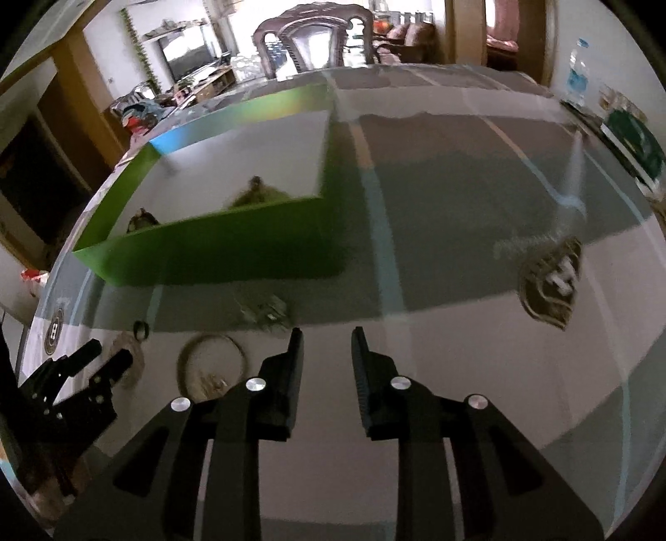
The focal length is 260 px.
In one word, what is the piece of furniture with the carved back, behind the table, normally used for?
Sitting
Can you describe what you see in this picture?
An open black gripper is over a table with a plaid cloth, which holds a green-sided box with a white interior, a ring-shaped bracelet and some small ornaments, with a carved chair and a living area behind.
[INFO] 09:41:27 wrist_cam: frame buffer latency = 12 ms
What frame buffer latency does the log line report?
12 ms
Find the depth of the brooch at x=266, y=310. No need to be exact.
18 cm, roughly.
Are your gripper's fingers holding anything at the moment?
No, the black fingers are open with nothing between them.
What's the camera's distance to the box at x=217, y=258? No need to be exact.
17 cm.
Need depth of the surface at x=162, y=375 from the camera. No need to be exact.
Approximately 16 cm.
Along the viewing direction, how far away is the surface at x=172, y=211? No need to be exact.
I'd estimate 27 cm.
